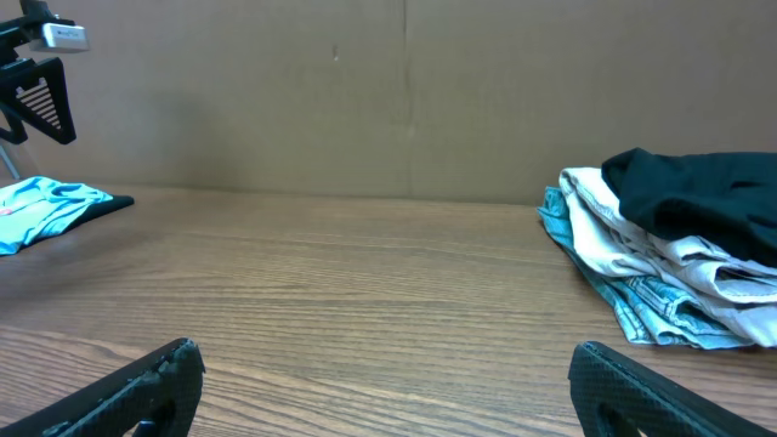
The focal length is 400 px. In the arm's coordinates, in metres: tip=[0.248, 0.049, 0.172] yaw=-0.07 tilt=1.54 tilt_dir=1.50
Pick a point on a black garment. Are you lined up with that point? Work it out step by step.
Black garment: at (670, 198)
Going straight down, the gripper lands: below the image
Gap right in the image ≈ 0.224 m
Gap up in the image ≈ 0.216 m
Image right, in the arm's axes = (cos(yaw), sin(yaw)) = (cos(-0.07), sin(-0.07)) = (0.998, -0.070)
Image up, in the arm's axes = (-sin(yaw), cos(yaw)) = (0.070, 0.998)
Move = gap right · image right + gap up · image up = 0.224 · (0.998, -0.070) + 0.216 · (0.070, 0.998) = (0.239, 0.200) m
Goal = tip + move = (0.248, 0.049) + (0.239, 0.200) = (0.487, 0.249) m
Length of the move = √(0.239² + 0.200²) = 0.312 m
Lined up (within 0.02 m)? 0.312 ≥ 0.02, so no
